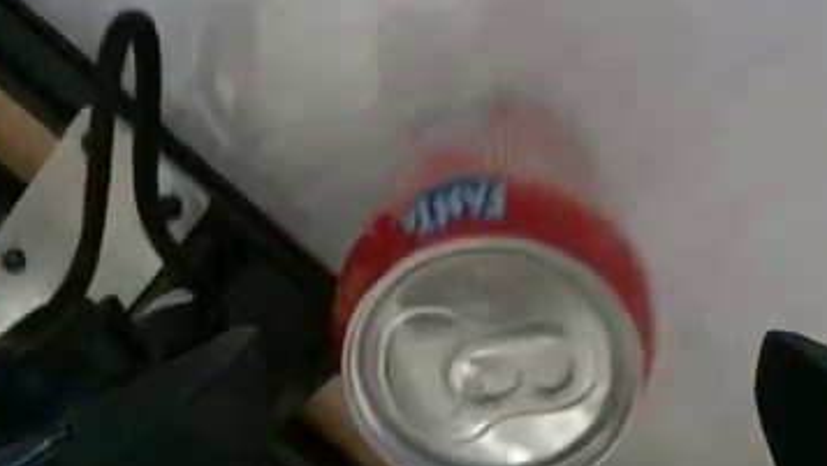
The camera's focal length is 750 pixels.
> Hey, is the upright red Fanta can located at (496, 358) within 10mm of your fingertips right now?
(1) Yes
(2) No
2
